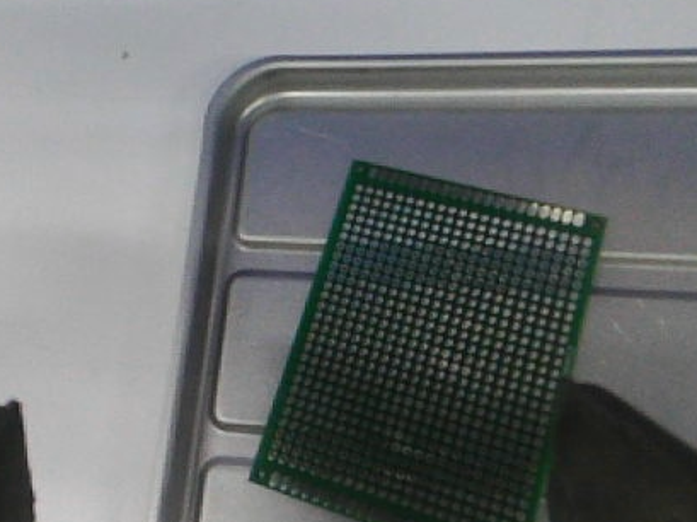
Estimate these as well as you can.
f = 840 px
**Question:** does the gripper's pointing line pass within 2.4 cm of the tray at pixel (x=179, y=401)
**Answer:** No

**Question:** distance from camera to the tray at pixel (x=179, y=401)? (in centimetres) Tell me briefly.
**Answer:** It's 20 cm away.

